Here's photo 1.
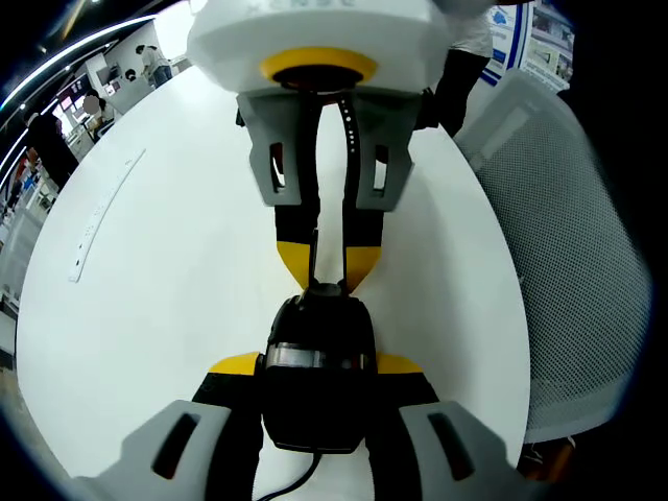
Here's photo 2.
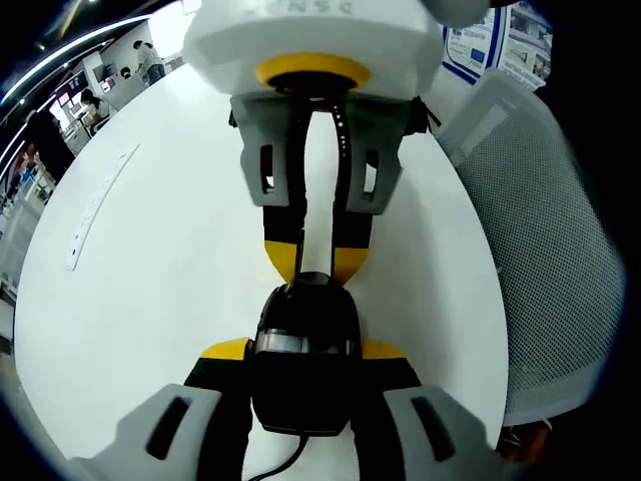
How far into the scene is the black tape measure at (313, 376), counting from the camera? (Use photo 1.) 6.8 centimetres.
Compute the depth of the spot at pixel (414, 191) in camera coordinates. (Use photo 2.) 21.7 centimetres.
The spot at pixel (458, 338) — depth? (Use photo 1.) 14.6 centimetres.
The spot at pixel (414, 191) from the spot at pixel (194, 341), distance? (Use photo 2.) 26.5 centimetres.
